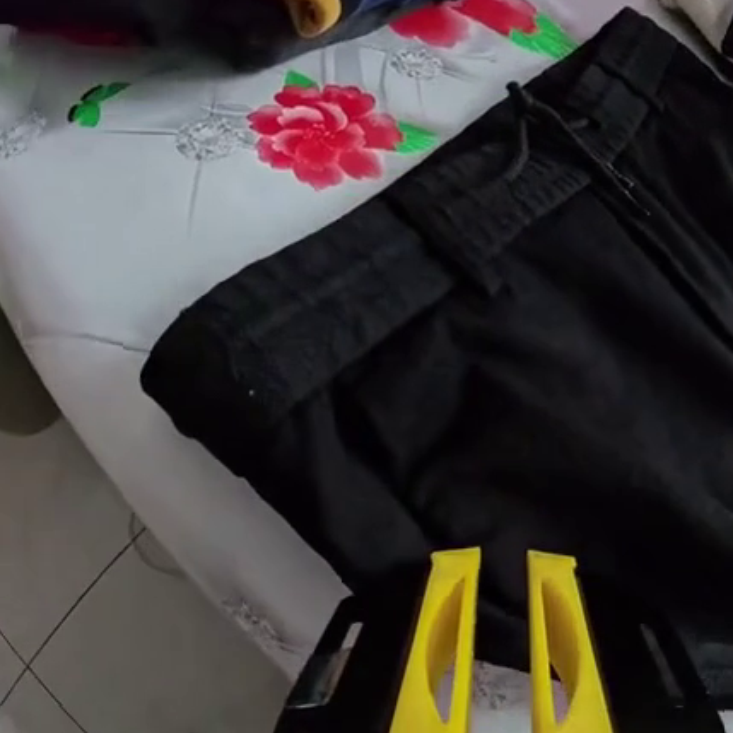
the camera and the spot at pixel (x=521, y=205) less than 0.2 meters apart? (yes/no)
no
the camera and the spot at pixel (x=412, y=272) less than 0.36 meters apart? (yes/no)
yes
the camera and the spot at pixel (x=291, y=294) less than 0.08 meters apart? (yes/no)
no
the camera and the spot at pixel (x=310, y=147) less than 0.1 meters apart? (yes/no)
no
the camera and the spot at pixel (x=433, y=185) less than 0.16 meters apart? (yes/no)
no
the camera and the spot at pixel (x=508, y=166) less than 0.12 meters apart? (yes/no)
no
